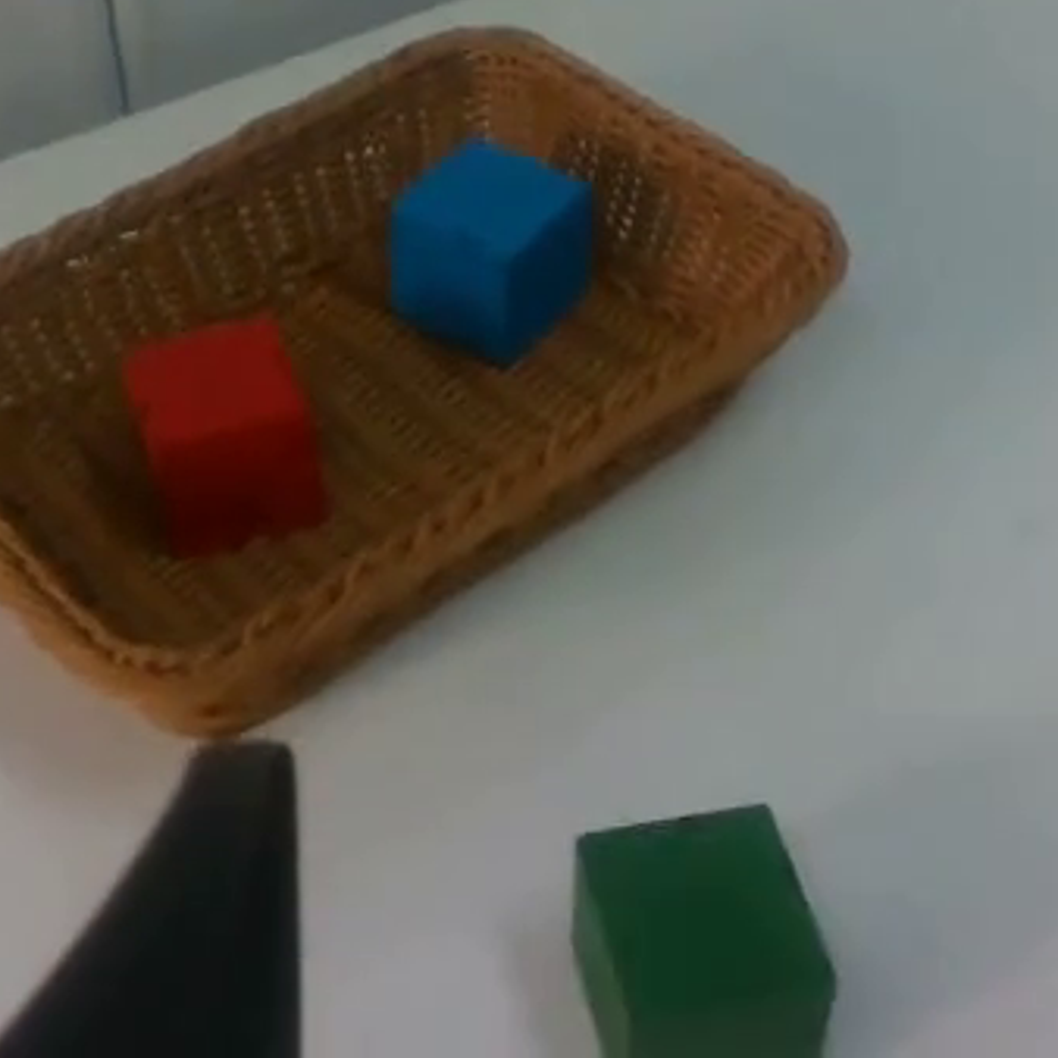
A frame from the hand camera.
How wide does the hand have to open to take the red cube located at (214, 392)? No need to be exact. It's about 5 cm across.
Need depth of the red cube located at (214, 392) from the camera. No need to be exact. I'd estimate 58 cm.
